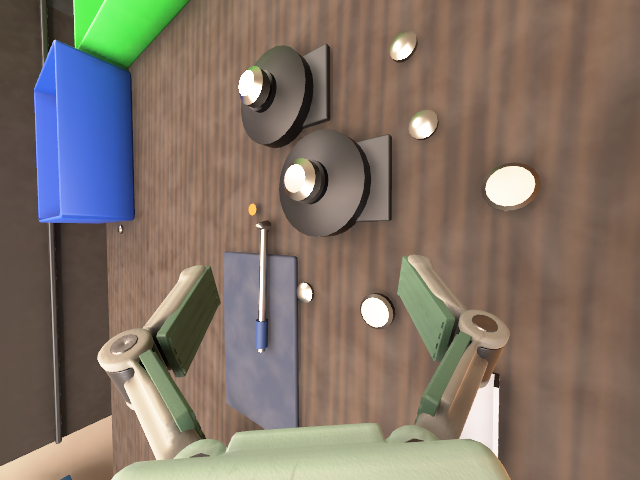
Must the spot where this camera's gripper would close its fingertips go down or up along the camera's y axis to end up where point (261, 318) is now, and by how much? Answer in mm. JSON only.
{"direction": "down", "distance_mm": 80}

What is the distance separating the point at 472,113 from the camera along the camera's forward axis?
0.199 metres

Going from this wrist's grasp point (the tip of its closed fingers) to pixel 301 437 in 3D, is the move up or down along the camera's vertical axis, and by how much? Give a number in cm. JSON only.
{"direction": "down", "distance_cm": 2.0}

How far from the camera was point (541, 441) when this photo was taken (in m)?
0.180

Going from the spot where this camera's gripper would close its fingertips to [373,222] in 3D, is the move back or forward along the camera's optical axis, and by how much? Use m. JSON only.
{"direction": "forward", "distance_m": 0.117}

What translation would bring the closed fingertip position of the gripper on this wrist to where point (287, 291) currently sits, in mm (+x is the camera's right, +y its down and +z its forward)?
(-34, 43, 178)

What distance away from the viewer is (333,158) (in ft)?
0.796

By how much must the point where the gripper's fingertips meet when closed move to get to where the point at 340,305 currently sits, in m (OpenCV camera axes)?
(0.028, 0.051, 0.142)

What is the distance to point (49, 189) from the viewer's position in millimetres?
704

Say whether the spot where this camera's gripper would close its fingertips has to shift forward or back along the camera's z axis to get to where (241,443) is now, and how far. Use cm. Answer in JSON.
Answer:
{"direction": "back", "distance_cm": 8.3}

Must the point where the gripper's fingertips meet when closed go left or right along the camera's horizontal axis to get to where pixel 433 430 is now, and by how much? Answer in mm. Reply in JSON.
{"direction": "right", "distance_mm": 36}

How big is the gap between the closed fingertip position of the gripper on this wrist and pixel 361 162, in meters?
0.141

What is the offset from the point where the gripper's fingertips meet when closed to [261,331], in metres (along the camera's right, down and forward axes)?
(-0.068, 0.096, 0.188)

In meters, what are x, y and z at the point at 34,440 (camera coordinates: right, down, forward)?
(-0.876, 0.615, 0.780)

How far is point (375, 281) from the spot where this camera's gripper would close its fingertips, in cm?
13.3

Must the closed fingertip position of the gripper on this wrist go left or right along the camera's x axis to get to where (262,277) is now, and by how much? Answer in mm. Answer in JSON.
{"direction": "left", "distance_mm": 67}

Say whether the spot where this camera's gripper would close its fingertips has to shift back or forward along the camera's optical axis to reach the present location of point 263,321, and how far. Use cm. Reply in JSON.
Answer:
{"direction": "forward", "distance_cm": 19.0}

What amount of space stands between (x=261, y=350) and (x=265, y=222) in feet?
0.539
